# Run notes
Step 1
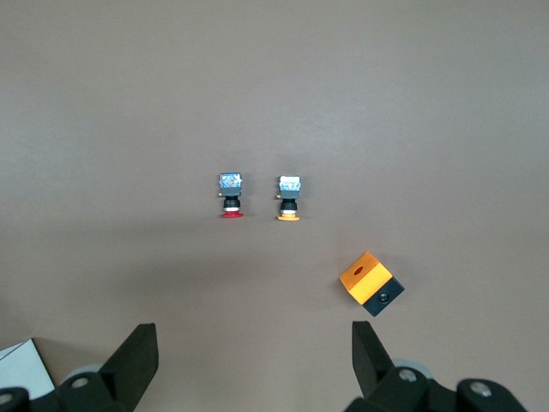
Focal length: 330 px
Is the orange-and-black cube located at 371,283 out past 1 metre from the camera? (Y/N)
N
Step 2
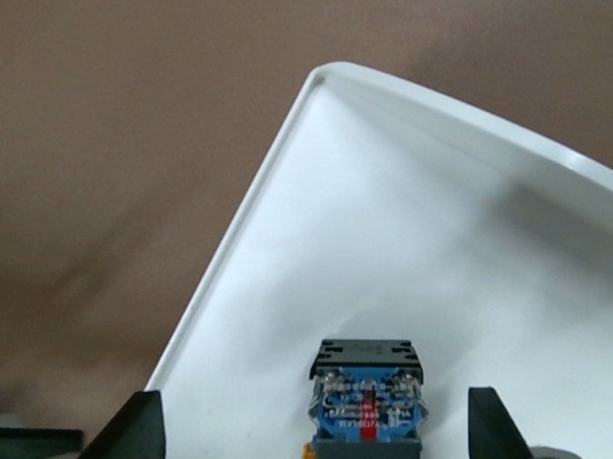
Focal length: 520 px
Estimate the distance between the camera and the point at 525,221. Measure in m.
0.189 metres
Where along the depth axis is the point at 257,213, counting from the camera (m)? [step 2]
0.182 metres
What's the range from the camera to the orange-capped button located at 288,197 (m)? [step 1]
0.572 metres
